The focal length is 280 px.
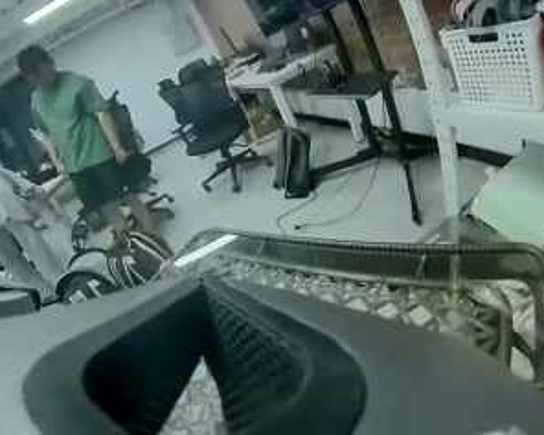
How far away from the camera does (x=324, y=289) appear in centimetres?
43.0

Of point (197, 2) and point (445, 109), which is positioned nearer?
point (445, 109)

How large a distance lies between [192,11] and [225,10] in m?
0.933

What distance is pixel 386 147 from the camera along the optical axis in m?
1.769

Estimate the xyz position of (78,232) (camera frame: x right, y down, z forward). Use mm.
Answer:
(-1112, 144, 1393)

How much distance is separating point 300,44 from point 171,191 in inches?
77.18

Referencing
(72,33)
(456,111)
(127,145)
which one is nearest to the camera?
(456,111)

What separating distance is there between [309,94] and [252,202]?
92.8 cm

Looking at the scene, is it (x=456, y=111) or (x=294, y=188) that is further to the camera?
(x=294, y=188)

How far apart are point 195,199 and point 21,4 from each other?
3.233 meters

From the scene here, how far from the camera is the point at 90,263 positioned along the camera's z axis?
137.5cm

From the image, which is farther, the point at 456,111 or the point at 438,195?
the point at 438,195

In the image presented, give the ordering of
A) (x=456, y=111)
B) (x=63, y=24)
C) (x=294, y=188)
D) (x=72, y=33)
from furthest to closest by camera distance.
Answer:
(x=72, y=33), (x=63, y=24), (x=294, y=188), (x=456, y=111)

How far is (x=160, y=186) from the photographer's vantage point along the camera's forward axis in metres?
3.061

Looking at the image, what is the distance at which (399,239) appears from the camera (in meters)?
1.295

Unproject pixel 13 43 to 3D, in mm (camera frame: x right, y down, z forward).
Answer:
(-3577, -2272, 2232)

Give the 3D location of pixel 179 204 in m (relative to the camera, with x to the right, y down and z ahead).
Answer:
(-0.865, -0.099, 2.520)

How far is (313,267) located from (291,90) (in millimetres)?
2787

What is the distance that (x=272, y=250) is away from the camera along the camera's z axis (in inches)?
20.72

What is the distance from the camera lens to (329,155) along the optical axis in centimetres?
217.4

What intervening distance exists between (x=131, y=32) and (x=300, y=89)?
300.9cm

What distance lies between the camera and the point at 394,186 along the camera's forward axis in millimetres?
1587

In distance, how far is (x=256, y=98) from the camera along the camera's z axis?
3.352 metres
